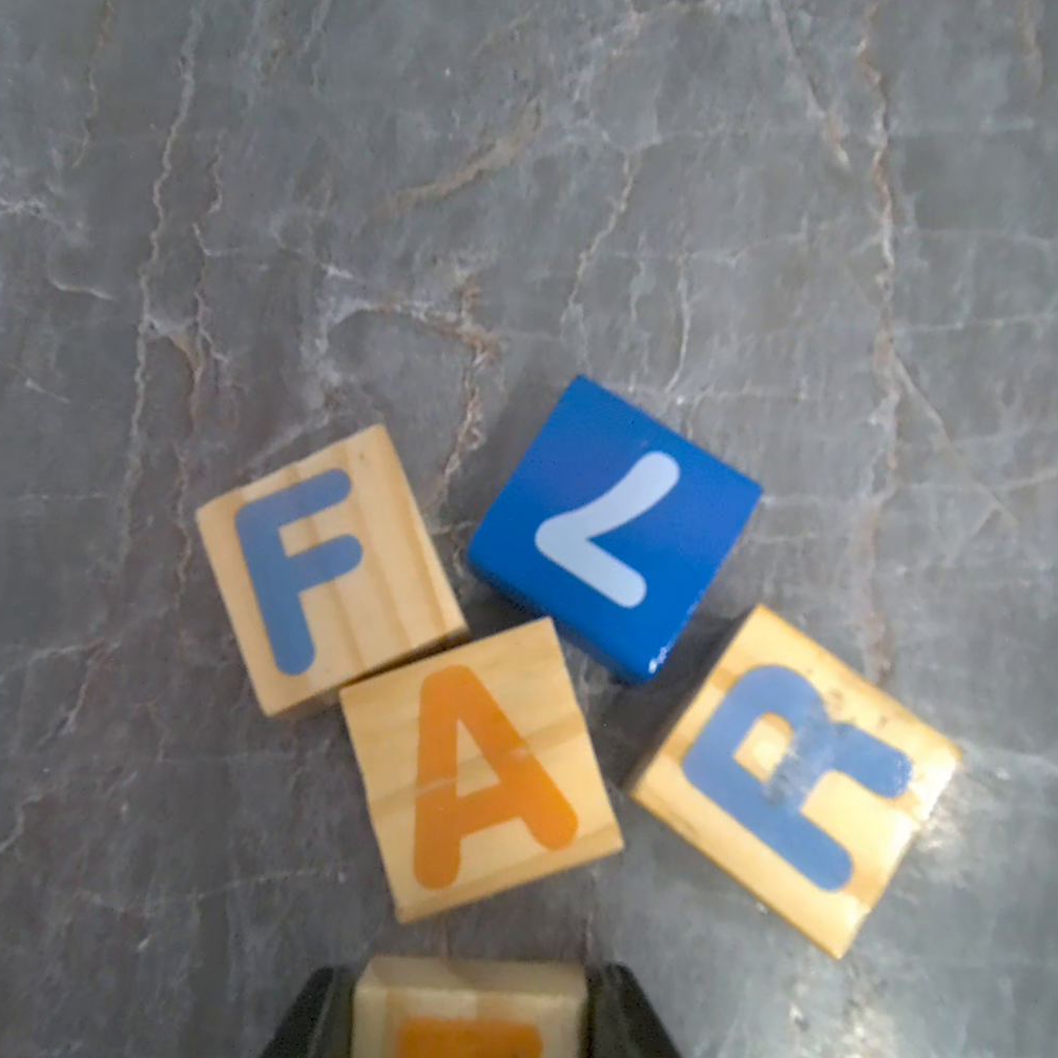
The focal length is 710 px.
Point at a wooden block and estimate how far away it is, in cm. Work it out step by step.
Position in the image: (328, 574)
Edge pixels: (283, 469), (367, 674)
Apparent span = √((367 - 283)² + (674 - 469)²) = 222 px
True span ≈ 3.0 cm
Distance from the camera = focal length · true span / apparent span = 710 · 3.0 / 222 = 9.6 cm
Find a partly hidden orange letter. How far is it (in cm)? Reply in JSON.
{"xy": [503, 1042], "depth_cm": 8.3}
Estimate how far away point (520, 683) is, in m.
0.092
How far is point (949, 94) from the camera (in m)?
0.117
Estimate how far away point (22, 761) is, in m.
0.110
